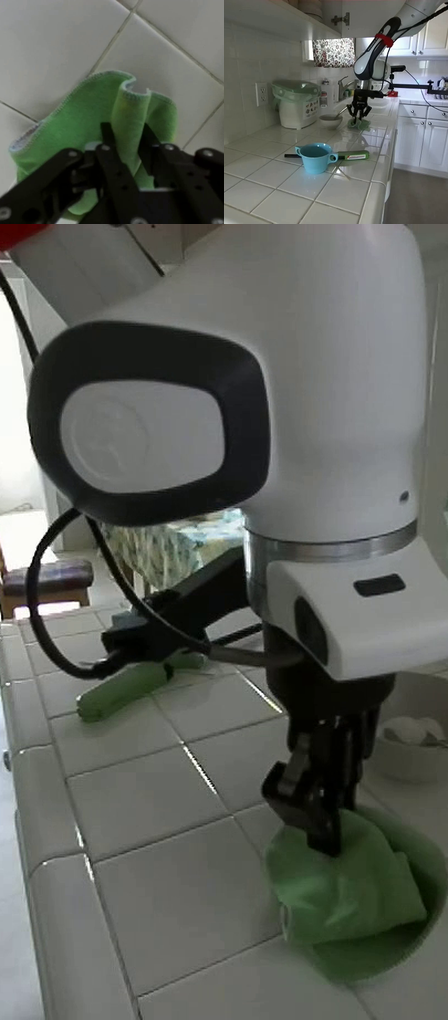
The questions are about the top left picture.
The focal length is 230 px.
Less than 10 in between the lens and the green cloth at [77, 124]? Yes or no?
yes
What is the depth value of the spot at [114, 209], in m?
0.077 m
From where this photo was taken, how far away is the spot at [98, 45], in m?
0.172 m
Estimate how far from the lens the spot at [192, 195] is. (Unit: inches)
3.4 in
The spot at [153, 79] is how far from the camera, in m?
0.191 m
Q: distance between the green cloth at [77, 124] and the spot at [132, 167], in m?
0.050 m
